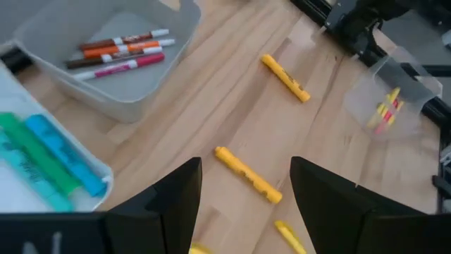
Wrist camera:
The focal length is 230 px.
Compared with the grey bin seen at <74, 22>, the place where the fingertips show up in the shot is lower.
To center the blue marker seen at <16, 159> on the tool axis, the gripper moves 232 millimetres left and 55 millimetres down.
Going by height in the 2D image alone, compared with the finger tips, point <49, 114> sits higher.
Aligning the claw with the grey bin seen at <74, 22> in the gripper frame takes 207 millimetres left and 85 millimetres up.
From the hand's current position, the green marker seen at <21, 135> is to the left.
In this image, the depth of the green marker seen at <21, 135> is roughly 248 millimetres.
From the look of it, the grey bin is 289 millimetres from the camera.
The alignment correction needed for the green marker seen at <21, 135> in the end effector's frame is 237 millimetres left and 35 millimetres down.
